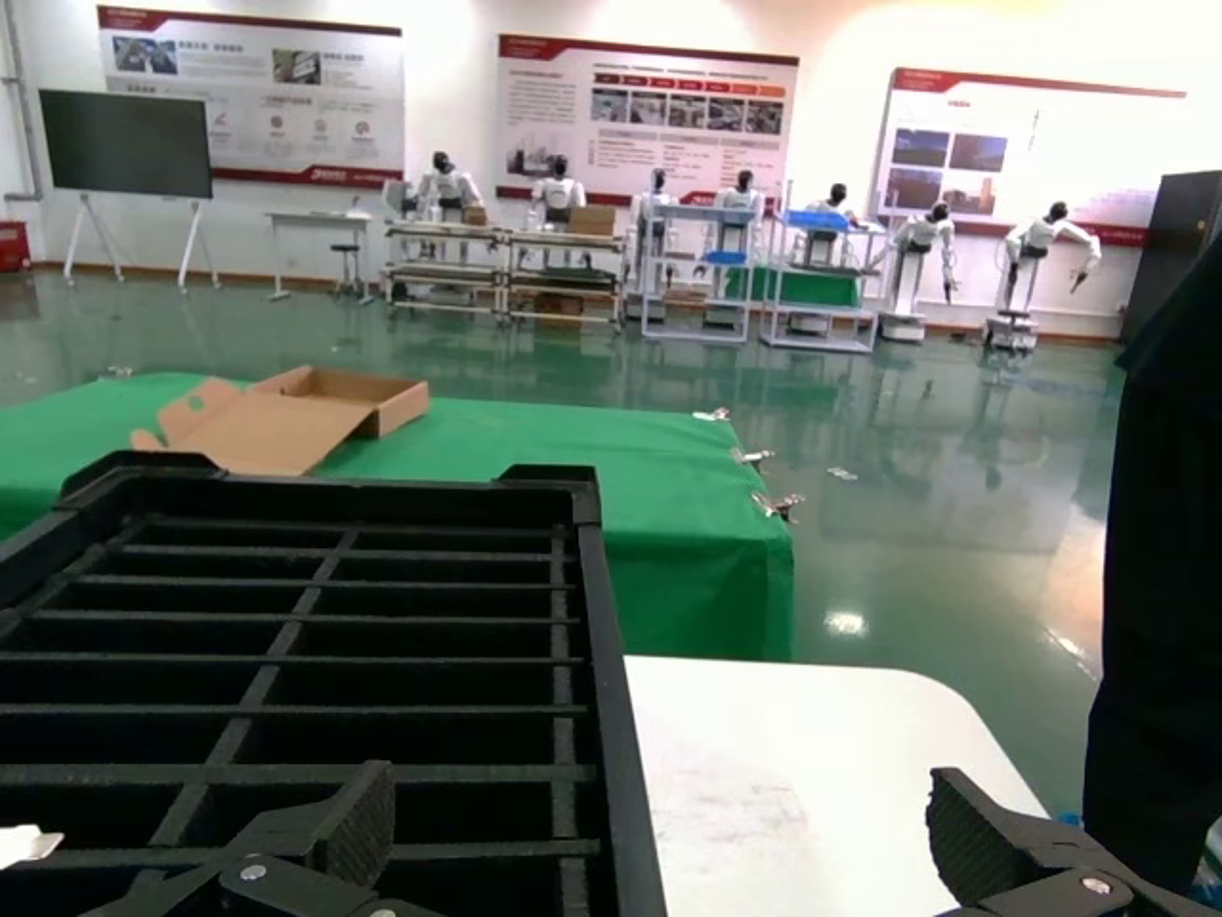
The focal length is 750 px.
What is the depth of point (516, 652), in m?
0.405
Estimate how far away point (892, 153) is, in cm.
754.9
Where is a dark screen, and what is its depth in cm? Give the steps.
Position in the image: (125, 144)
Endpoints: (47, 138), (207, 149)
Apparent span = √((207 − 47)² + (149 − 138)²) = 160 px
Physical span ≈ 142.5 cm
Distance from the camera = focal length × physical span / apparent span = 750 × 142.5 / 160 = 668.0 cm
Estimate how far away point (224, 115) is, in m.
7.528
